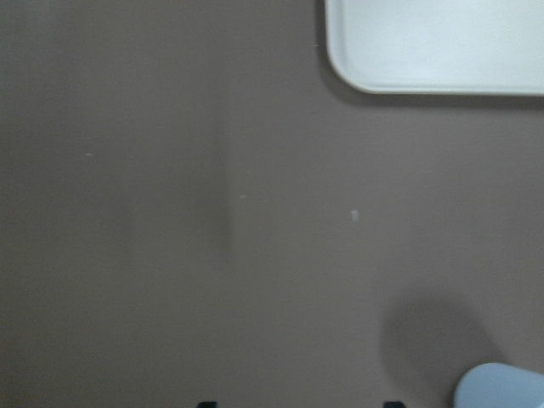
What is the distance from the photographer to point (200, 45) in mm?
287

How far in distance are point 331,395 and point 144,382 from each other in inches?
5.06

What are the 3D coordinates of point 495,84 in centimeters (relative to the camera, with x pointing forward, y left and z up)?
(28.4, -16.1, 8.8)

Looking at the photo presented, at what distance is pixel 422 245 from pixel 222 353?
159 millimetres

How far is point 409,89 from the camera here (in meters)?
0.285

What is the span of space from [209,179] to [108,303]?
111 mm

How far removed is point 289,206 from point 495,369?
173 mm

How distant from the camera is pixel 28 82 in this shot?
285 millimetres

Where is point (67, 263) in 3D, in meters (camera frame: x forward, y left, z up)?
(0.276, 0.143, -0.040)

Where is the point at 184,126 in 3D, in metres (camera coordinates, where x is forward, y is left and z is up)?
(0.283, 0.063, 0.057)

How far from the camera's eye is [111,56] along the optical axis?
0.287 meters

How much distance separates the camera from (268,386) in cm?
27.1

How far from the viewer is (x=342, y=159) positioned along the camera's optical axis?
28.2cm

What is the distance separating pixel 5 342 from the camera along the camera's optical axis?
0.895ft

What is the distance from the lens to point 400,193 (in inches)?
11.04

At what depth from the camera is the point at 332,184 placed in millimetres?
281

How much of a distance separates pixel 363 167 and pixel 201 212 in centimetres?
11.9

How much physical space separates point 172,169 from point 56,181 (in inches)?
3.24
